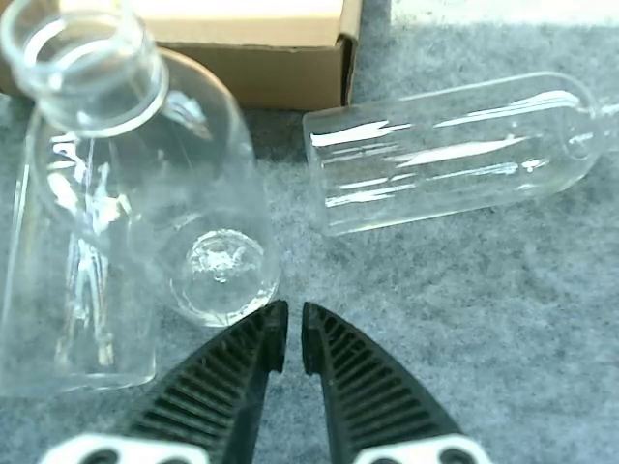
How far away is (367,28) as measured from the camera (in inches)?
7.59

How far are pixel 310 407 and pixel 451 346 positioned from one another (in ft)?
0.169

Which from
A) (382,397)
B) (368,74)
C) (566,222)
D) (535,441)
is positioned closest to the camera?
(382,397)

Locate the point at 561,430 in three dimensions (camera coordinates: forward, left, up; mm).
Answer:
(138, -76, -63)

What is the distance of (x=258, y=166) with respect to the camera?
17.4cm

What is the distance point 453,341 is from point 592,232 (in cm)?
6.6

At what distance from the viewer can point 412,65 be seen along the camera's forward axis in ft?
0.608

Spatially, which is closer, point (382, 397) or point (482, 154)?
point (382, 397)

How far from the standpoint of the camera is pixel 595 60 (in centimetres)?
18.1

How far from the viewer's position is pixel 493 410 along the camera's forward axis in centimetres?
14.1

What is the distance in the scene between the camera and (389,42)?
19.0 centimetres

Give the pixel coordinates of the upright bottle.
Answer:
[146, 174]

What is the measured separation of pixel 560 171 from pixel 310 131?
3.83 inches

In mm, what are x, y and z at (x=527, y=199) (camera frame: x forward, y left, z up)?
(163, -77, 12)

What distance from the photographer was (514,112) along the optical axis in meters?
0.175

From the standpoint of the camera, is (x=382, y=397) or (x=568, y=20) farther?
(x=568, y=20)

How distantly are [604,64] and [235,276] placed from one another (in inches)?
6.83

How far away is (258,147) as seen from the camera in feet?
0.579
